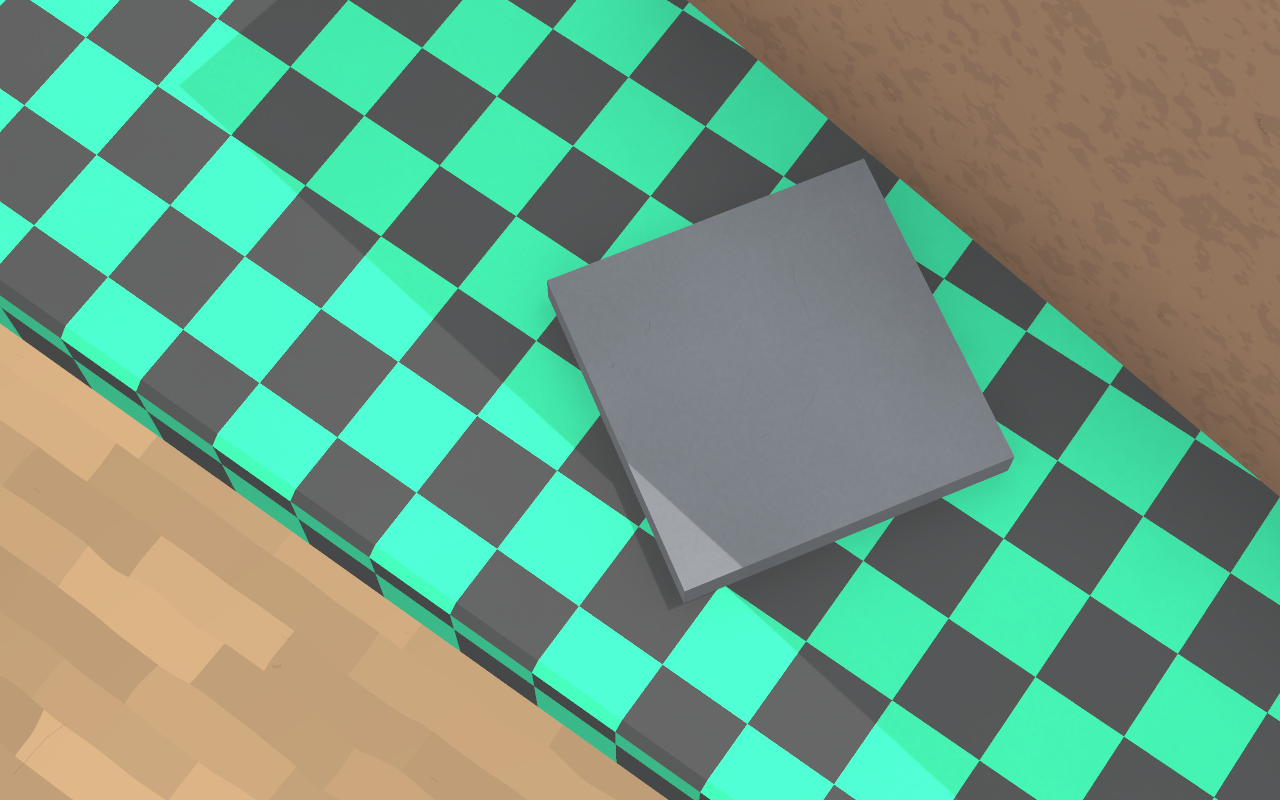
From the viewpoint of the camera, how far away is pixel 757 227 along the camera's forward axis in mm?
415

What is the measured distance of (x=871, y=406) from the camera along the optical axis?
403 mm

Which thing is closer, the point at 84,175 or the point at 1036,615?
the point at 1036,615

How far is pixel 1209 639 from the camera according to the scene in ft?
1.30

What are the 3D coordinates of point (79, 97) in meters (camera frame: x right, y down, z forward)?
(-0.105, -0.057, 0.433)

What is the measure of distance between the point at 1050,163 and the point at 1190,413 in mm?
58

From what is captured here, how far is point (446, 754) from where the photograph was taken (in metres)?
1.18

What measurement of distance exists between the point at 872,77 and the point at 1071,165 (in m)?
0.05

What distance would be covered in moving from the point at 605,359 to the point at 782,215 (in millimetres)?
42

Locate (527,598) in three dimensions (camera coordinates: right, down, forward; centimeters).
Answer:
(-1.9, 3.4, 39.9)

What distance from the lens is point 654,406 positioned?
0.40 meters

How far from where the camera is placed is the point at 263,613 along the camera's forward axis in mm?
1204

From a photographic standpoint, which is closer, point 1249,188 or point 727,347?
point 1249,188

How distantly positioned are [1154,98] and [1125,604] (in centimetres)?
9.9

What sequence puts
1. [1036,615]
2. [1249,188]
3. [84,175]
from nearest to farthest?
[1249,188] < [1036,615] < [84,175]

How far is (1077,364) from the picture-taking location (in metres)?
0.41

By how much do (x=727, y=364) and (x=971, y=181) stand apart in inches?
2.10

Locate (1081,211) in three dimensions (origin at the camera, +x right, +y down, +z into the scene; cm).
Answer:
(7.3, -3.1, 38.4)

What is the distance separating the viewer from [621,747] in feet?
1.32

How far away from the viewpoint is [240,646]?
119.8 cm

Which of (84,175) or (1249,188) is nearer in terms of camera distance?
(1249,188)

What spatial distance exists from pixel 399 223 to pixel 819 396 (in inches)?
3.31

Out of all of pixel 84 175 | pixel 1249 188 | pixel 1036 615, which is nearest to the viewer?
pixel 1249 188
